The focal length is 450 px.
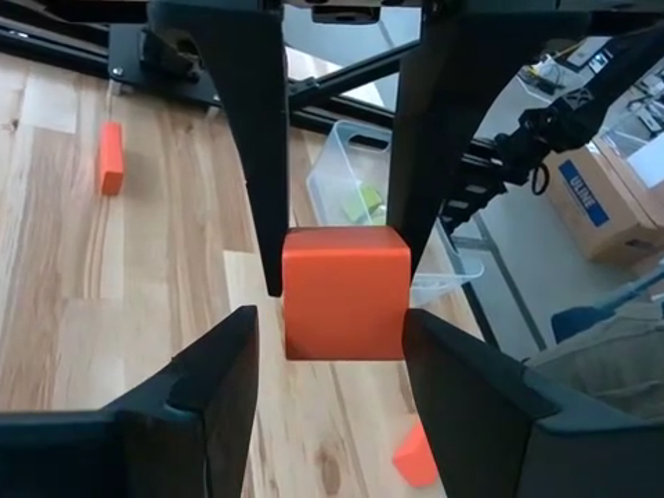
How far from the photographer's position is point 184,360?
7.5 cm

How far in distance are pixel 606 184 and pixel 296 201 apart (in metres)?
2.694

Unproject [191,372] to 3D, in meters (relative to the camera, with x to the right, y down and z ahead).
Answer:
(-0.023, 0.020, 0.070)

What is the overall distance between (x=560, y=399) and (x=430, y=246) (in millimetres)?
531

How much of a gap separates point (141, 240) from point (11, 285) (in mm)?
104

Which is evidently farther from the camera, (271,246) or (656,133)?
(656,133)

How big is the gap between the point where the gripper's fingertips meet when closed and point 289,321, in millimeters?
14

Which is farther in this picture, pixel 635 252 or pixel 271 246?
pixel 635 252

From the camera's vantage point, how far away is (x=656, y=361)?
2.227 feet

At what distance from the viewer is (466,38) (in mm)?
100

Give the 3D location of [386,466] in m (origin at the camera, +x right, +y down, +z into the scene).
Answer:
(0.046, 0.187, 0.384)

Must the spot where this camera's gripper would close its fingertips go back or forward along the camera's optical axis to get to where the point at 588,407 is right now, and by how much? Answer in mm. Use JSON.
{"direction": "back", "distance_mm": 46}

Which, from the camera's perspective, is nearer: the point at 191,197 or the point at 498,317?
the point at 191,197

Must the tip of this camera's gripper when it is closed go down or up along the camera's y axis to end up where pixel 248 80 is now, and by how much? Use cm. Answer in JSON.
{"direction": "up", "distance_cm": 6.0}

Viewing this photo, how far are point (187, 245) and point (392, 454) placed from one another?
0.260 m

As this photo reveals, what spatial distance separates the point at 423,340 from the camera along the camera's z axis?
9.3 cm

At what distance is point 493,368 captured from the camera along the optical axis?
0.075 m

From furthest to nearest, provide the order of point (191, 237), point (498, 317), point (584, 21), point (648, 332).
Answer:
1. point (498, 317)
2. point (648, 332)
3. point (191, 237)
4. point (584, 21)

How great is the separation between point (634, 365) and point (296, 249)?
774 mm

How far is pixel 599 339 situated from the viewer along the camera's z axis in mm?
759

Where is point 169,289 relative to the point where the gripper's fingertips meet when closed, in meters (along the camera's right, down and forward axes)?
(-0.140, 0.014, 0.258)

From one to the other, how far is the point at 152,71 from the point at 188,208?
0.167 meters

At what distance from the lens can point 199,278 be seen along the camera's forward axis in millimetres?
389

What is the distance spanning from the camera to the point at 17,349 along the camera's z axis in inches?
11.24

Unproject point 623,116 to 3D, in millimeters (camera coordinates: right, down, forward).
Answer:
(2105, -958, 3361)

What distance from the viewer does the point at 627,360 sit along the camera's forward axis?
71.2 cm

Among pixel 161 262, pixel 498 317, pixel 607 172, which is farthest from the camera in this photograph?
pixel 607 172
